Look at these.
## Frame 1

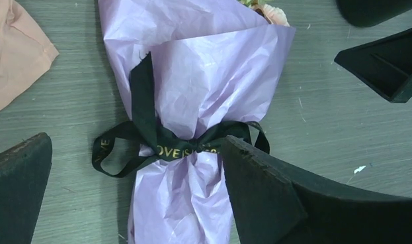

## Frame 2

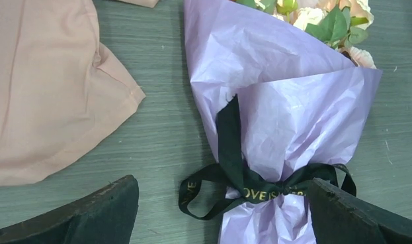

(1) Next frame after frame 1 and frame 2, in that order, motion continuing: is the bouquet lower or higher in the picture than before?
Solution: lower
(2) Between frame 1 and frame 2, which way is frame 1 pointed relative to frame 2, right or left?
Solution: right
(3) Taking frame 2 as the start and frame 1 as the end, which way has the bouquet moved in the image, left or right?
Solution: left
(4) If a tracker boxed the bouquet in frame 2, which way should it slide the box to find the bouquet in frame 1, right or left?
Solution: left
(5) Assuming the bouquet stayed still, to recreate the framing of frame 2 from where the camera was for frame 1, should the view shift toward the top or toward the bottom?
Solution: toward the top
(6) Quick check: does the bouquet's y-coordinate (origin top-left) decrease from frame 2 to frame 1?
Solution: yes
